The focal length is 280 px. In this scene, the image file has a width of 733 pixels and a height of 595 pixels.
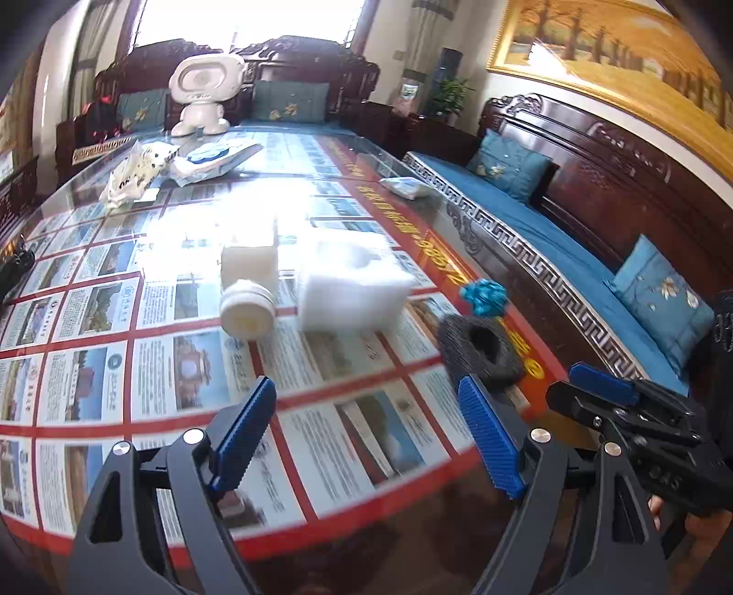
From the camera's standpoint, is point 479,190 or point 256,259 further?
point 479,190

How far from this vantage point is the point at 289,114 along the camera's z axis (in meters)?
1.52

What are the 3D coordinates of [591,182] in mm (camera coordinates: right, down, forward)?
(1096, -606, 957)

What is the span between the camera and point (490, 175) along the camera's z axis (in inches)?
54.46

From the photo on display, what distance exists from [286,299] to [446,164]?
153.8 centimetres

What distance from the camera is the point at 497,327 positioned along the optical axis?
24.5 cm

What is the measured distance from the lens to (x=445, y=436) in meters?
0.18

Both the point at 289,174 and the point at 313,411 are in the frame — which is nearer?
the point at 313,411

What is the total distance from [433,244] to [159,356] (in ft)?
1.19

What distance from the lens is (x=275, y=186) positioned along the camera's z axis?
1.410ft

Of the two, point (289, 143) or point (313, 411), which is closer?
point (313, 411)

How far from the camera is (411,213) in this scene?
18.53 inches

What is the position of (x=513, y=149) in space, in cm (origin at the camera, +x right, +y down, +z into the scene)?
(81.5, -87.7, 125.0)

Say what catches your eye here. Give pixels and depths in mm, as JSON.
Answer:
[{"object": "blue-and-white packet", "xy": [216, 158], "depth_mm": 405}, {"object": "crumpled teal paper ball", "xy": [484, 298], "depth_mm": 272}, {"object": "white foam block", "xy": [353, 291], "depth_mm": 203}, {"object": "small white bag", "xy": [406, 188], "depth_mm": 516}]

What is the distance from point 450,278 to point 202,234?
1.008 feet

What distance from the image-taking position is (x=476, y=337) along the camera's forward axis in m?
0.23

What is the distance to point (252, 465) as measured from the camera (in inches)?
5.37

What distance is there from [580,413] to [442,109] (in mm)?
2152
